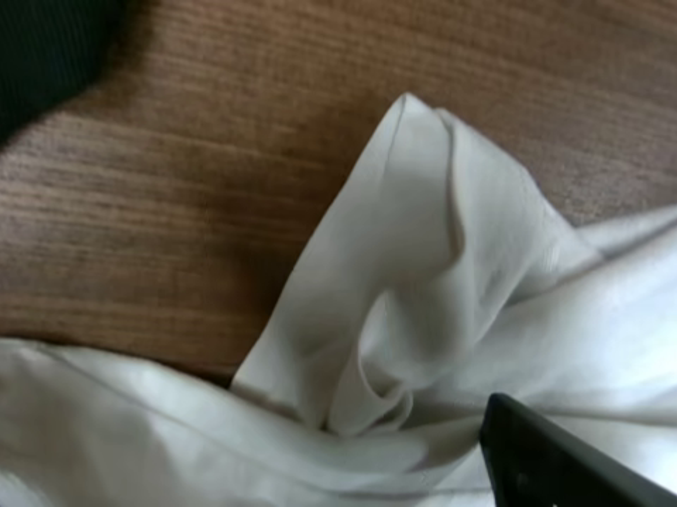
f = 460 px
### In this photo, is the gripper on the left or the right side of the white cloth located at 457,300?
left

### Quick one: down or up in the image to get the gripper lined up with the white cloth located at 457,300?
up

